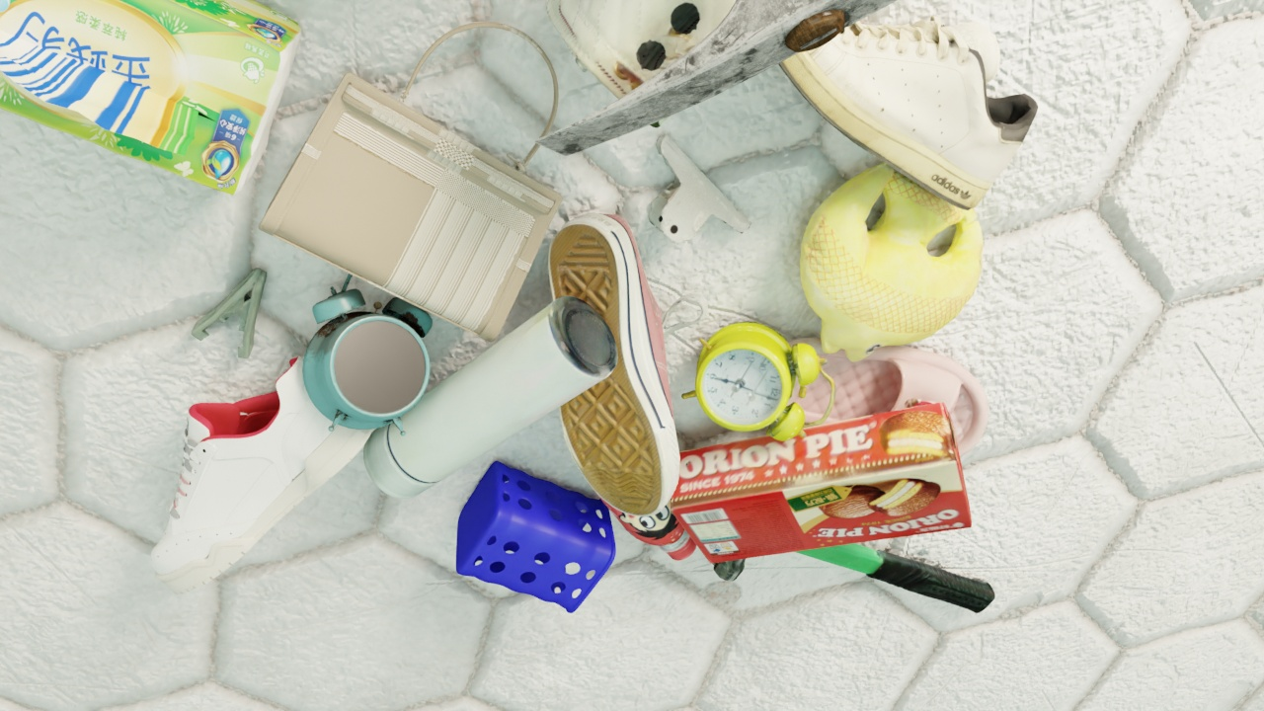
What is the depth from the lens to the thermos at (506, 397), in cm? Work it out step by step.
Edges: (376, 485), (603, 320)
True size across the line of sight ≈ 21.3 cm
Size in pixels = √((603 - 376)² + (485 - 320)²) = 281 px
Focal length ≈ 910 px
Distance from the camera = focal length × true size / size in pixels = 910 × 21.3 / 281 = 69.0 cm
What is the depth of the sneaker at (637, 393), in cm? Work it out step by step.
Edges: (589, 213), (633, 514)
True size across the line of sight ≈ 23.8 cm
Size in pixels = √((633 - 589)² + (514 - 213)²) = 304 px
Distance from the camera = focal length × true size / size in pixels = 910 × 23.8 / 304 = 71.2 cm
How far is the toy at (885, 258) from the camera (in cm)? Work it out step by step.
Edges: (866, 169), (866, 356)
True size across the line of sight ≈ 14.8 cm
Size in pixels = 356 - 169 = 187 px
Distance from the camera = focal length × true size / size in pixels = 910 × 14.8 / 187 = 72.0 cm
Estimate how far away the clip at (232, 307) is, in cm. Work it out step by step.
Edges: (193, 336), (265, 270)
True size across the line of sight ≈ 7.3 cm
Size in pixels = √((265 - 193)² + (336 - 270)²) = 98 px
Distance from the camera = focal length × true size / size in pixels = 910 × 7.3 / 98 = 67.8 cm
